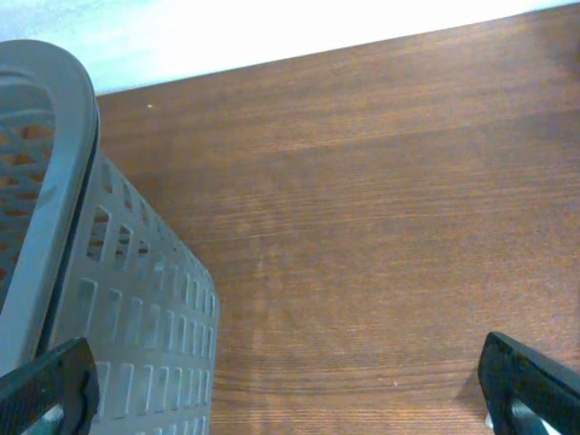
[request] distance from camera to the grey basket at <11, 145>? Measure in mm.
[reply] around 242 millimetres
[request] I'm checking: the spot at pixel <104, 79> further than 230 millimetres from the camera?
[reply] yes
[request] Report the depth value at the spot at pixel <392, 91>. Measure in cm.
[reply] around 48 centimetres
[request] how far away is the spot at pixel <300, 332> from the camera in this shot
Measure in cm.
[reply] around 39 centimetres
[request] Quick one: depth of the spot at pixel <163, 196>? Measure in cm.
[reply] around 50 centimetres
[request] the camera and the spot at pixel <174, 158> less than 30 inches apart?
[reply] yes
